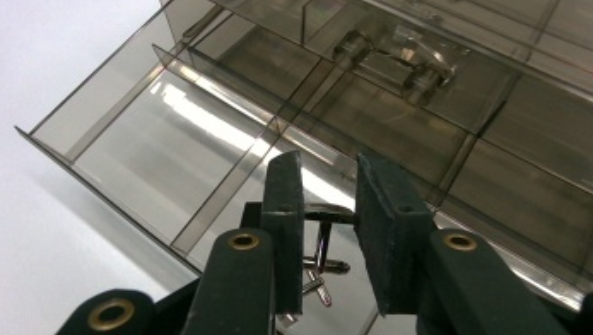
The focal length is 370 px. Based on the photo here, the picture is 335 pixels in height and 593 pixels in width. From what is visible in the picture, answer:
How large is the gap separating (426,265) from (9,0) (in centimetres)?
33.2

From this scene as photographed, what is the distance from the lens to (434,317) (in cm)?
7.0

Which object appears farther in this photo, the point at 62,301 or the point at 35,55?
the point at 35,55

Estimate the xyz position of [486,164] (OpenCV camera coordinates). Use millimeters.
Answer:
(100, -1, 195)

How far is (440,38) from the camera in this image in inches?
4.12

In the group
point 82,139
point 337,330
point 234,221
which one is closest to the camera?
point 337,330

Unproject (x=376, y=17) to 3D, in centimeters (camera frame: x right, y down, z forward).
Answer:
(2.5, -4.6, 11.3)

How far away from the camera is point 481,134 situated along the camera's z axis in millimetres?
122

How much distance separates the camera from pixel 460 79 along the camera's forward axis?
4.35 inches

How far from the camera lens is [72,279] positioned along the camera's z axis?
0.561ft

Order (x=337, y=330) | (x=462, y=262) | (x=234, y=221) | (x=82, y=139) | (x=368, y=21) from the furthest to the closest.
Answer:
(x=82, y=139)
(x=234, y=221)
(x=337, y=330)
(x=368, y=21)
(x=462, y=262)

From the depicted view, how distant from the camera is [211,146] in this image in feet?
0.674

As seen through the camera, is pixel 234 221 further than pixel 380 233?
Yes

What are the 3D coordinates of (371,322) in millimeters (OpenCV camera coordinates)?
(33, 67, 162)

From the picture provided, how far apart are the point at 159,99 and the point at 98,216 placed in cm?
7.6

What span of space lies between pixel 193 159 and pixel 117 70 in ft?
0.191

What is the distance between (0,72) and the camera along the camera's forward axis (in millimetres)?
231

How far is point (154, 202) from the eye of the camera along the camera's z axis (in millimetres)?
189

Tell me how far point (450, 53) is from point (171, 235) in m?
0.145

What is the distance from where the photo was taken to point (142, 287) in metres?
0.169

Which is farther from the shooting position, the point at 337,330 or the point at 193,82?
the point at 193,82

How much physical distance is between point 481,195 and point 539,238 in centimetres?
3.2

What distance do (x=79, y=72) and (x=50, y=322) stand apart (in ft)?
0.483
